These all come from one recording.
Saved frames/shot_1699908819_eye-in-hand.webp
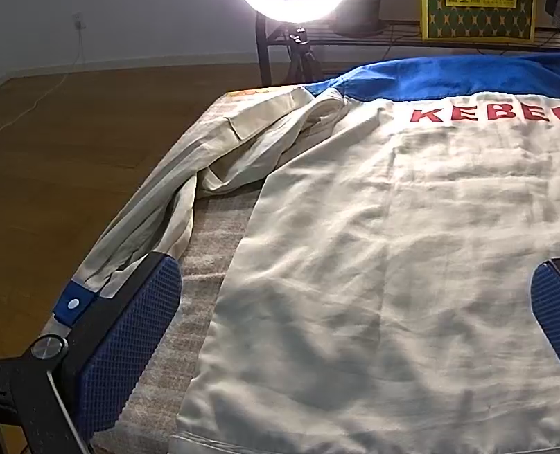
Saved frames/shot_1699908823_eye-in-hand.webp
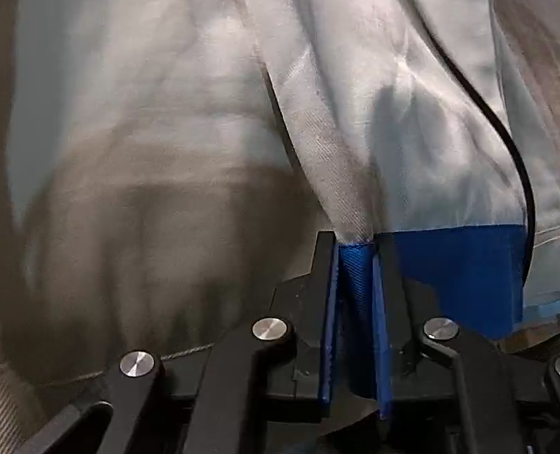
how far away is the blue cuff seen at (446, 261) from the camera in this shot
About 0.124 metres.
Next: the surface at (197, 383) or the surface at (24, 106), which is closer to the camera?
The surface at (197, 383) is closer.
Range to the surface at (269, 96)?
Estimated at 0.134 metres.
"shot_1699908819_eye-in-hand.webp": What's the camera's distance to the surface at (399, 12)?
The depth is 1.117 metres.
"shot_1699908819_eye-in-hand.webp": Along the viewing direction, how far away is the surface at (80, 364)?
Looks like 0.077 metres.
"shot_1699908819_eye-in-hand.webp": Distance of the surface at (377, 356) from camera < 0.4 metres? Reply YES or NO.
YES
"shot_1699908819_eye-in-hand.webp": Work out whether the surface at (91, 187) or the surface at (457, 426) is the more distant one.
The more distant is the surface at (91, 187).
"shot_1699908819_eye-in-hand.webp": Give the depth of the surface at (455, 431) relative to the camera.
0.233 metres from the camera.
